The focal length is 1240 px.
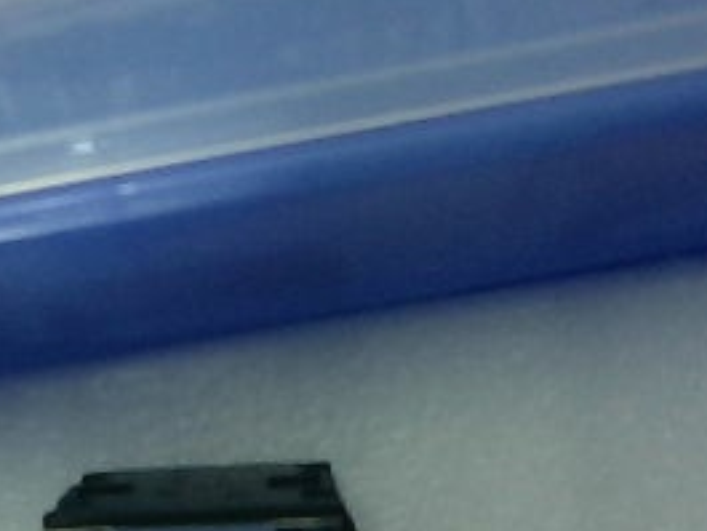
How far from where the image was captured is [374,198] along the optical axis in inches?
5.20

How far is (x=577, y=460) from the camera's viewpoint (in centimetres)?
16.8

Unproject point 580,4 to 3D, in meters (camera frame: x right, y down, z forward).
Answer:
(0.023, -0.027, 0.132)

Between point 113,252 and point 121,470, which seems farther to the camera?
point 121,470

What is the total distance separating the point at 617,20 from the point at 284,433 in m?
0.069

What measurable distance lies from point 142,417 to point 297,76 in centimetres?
5.8

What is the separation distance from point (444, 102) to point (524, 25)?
0.043ft

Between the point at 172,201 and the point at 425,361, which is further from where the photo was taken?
the point at 425,361

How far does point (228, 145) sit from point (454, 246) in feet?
0.120

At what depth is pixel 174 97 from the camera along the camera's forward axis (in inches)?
4.98

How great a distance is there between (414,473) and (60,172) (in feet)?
0.223

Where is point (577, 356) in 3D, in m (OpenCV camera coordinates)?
(0.029, 0.012, 0.167)

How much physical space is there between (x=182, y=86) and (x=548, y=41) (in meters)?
0.038

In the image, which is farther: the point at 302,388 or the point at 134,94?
the point at 302,388

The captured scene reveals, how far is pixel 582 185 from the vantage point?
140 mm

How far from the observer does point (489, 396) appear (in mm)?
166

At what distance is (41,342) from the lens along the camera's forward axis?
0.501 ft

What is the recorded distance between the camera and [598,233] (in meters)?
0.156

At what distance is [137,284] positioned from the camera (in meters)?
0.141

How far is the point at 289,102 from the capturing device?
12.6 centimetres

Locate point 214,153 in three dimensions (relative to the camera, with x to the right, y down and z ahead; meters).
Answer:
(-0.014, -0.011, 0.124)
